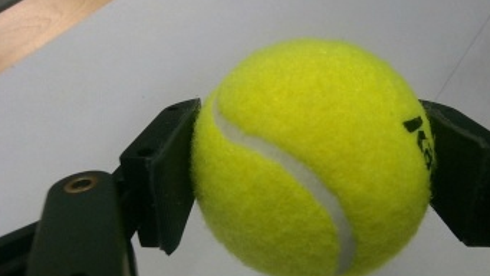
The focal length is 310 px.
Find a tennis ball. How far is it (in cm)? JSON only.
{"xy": [313, 144], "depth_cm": 7.2}
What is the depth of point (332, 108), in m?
0.07
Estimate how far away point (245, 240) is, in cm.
8.2
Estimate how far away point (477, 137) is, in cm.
8.2
